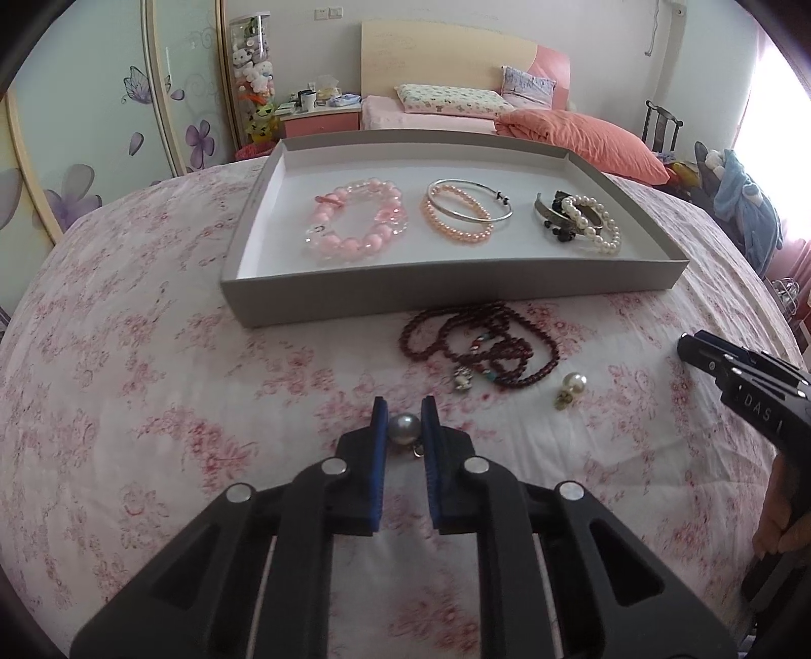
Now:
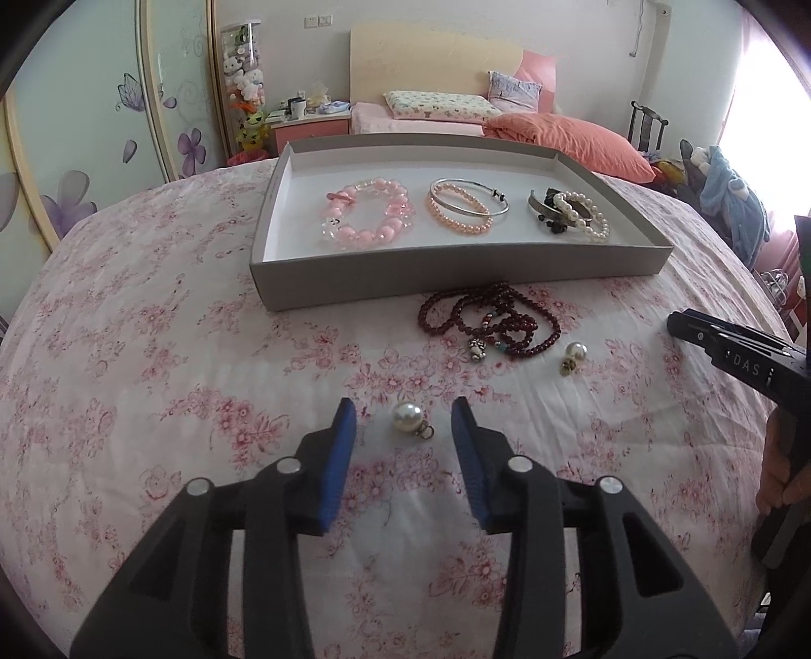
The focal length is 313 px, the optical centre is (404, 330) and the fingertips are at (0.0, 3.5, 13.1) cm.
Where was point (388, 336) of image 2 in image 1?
[366, 361]
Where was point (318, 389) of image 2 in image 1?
[288, 416]
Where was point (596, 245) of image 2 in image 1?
[605, 258]
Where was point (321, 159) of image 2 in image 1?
[318, 157]
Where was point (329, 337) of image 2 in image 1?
[304, 360]
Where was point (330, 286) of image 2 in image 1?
[305, 304]
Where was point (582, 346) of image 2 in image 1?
[581, 377]
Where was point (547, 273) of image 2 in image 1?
[549, 288]
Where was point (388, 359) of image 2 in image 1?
[363, 386]
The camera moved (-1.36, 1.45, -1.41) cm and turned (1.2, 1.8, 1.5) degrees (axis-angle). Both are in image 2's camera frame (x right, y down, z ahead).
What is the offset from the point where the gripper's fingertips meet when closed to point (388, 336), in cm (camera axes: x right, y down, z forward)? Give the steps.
Same point in image 1: (366, 361)
Lens distortion: small
With the camera's turn undone = (366, 361) rotated by (-1.2, -1.8, -1.5) degrees = (357, 369)
Parallax in y = 369 - 336 = 33 px
Pixels from centre = 369 - 330 = 39 px
Depth = (focal length * move down - pixels from centre * move ahead) / parallax = (313 * 1.45 - 39 * (-1.41)) / 33 = (453.85 - (-54.99)) / 33 = 508.84 / 33 = 15.4 cm
Right of the camera = (x - centre x) * depth / focal length = (388 - 404) * 15.4 / 313 = -0.8 cm
Down from the camera = (y - centre y) * depth / focal length = (336 - 330) * 15.4 / 313 = 0.3 cm
Offset = (right, down, depth) - fingertips = (-0.8, 0.3, 15.4) - (0.0, 3.5, 13.1) = (-0.8, -3.2, 2.3) cm
Between the fingers? no
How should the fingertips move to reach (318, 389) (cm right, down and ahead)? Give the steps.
Same point in image 1: (288, 416)
Lens distortion: too large to triangulate
Estimated depth: about 13.6 cm
Right of the camera: about -3.9 cm
Down from the camera: about 2.6 cm
Offset = (right, down, depth) - fingertips = (-3.9, 2.6, 13.6) - (0.0, 3.5, 13.1) = (-3.9, -0.9, 0.5) cm
Between the fingers? maybe
